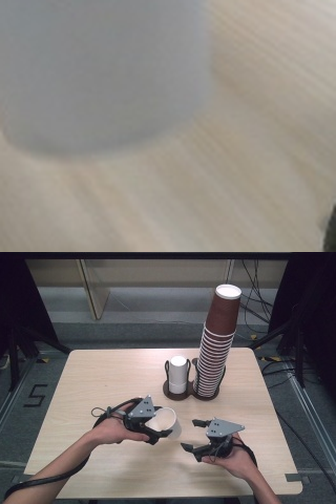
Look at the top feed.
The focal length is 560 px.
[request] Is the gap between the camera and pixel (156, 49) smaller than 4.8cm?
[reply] No.
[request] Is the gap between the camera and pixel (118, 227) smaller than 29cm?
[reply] Yes.
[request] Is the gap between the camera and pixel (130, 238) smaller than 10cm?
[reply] No.
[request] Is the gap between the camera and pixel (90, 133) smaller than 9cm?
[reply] No.
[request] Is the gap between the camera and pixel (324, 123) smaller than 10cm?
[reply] No.
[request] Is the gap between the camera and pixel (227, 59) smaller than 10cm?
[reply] No.
